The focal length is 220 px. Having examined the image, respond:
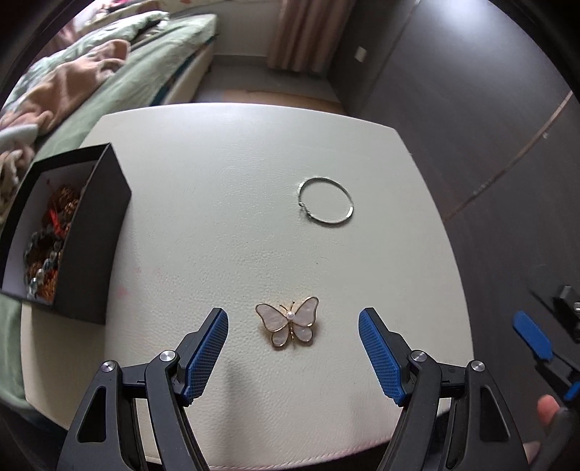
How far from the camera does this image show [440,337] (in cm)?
15.7

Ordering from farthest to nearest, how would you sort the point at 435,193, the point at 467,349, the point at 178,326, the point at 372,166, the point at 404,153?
the point at 435,193, the point at 404,153, the point at 372,166, the point at 467,349, the point at 178,326

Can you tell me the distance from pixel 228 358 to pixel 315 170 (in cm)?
17.8

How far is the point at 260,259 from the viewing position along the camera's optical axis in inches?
6.23

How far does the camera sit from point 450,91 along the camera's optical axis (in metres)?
0.42

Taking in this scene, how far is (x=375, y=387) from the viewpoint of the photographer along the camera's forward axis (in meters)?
0.13

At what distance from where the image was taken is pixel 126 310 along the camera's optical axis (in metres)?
0.12

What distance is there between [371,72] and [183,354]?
1250 millimetres

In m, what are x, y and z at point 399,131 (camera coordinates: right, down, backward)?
(0.415, -0.466, -0.699)

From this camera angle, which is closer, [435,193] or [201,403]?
[201,403]

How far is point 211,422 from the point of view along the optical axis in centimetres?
10.3

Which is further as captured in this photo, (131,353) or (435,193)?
(435,193)

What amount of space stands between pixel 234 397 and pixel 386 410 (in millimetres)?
111

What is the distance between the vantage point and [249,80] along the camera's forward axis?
1067mm

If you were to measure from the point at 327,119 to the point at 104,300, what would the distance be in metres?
0.31

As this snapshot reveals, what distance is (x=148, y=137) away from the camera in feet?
0.60

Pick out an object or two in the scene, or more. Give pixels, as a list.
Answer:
- green quilt (156,69)
- thin silver metal hoop (325,200)

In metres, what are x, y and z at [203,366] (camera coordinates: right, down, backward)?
(-0.036, 0.047, -0.077)
